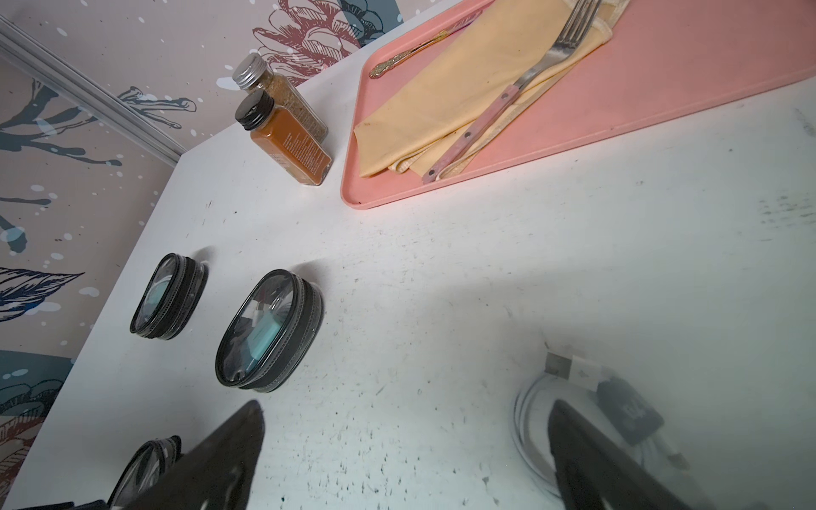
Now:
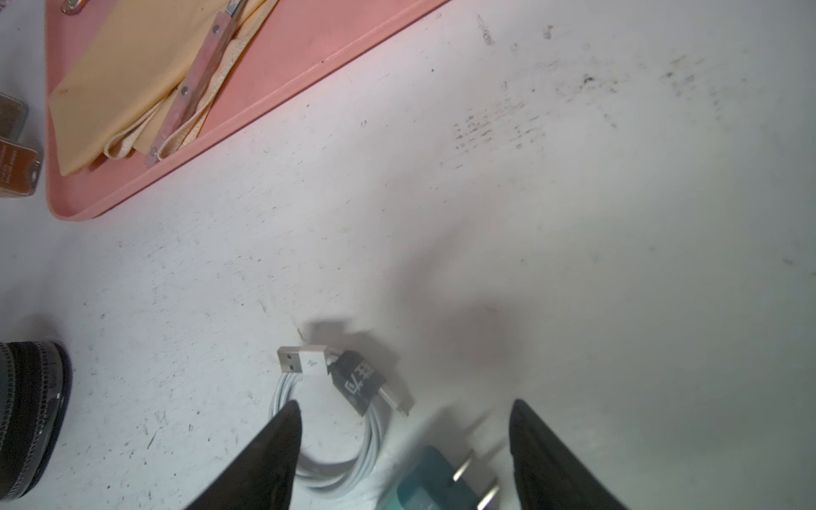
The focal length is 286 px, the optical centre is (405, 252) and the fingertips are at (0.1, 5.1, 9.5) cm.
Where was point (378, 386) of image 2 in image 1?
[656, 425]
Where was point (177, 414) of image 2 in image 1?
[408, 376]
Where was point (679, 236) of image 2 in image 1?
out of view
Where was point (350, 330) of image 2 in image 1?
[608, 359]
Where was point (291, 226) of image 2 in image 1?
[548, 252]
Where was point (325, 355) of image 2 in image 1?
[602, 372]
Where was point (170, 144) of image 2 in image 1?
[446, 170]
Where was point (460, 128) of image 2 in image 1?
[768, 205]
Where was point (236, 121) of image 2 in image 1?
[507, 163]
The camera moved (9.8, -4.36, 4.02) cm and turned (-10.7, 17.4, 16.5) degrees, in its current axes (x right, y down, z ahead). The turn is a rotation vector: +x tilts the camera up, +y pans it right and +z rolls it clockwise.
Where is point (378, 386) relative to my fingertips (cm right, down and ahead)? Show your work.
In image 1: (656, 425)
Lens distortion: small
Without the rotation = (656, 425) rotated by (10.7, -17.4, -16.5) degrees = (544, 288)
Shift in x = 544 − 378 = 166 px
Pixels from centre = 544 − 405 = 139 px
Depth = (focal length × move right − pixels from centre × move ahead) ÷ shift = (286 × 9.8 − 139 × 4.02) ÷ 166 = (2802.8 − 558.78) ÷ 166 = 2244.02 ÷ 166 = 13.5 cm
Right of the camera ≈ -1.3 cm
Down from the camera ≈ 5.9 cm
Offset = (right, down, depth) − fingertips = (-1.3, 5.9, 13.5) − (0.1, 5.1, 9.5) = (-1.4, 0.8, 4.0) cm
Would closing now pinch that exact spot? no
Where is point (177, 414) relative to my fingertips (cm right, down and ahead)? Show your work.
In image 1: (408, 376)
Lens distortion: small
Without the rotation = (408, 376) rotated by (10.7, -17.4, -16.5) degrees = (349, 326)
Shift in x = 349 − 177 = 172 px
Pixels from centre = 349 − 405 = -56 px
Depth = (focal length × move right − pixels from centre × move ahead) ÷ shift = (286 × 9.8 − (-56) × 4.02) ÷ 172 = (2802.8 − (-225.12)) ÷ 172 = 3027.92 ÷ 172 = 17.6 cm
Right of the camera ≈ -14.1 cm
Down from the camera ≈ 9.4 cm
Offset = (right, down, depth) − fingertips = (-14.1, 9.4, 17.6) − (0.1, 5.1, 9.5) = (-14.2, 4.3, 8.1) cm
Would closing now pinch that exact spot? no
